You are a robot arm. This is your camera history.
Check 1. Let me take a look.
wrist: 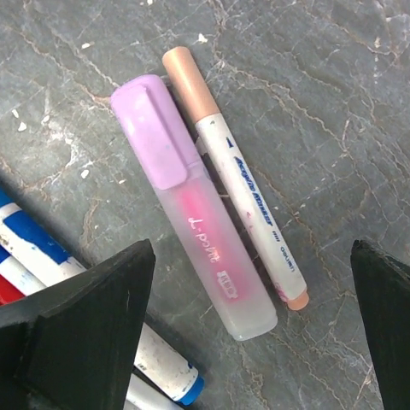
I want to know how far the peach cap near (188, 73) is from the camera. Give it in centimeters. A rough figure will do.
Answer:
15 centimeters
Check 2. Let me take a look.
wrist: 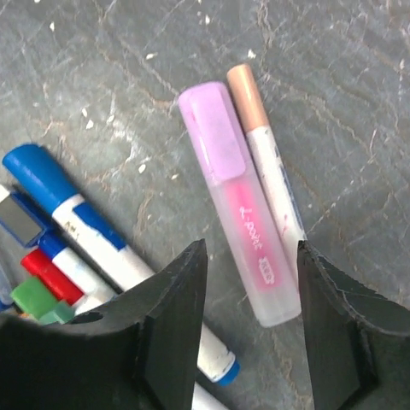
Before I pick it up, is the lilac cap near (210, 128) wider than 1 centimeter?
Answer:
yes
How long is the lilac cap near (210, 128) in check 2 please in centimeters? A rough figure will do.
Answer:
4 centimeters
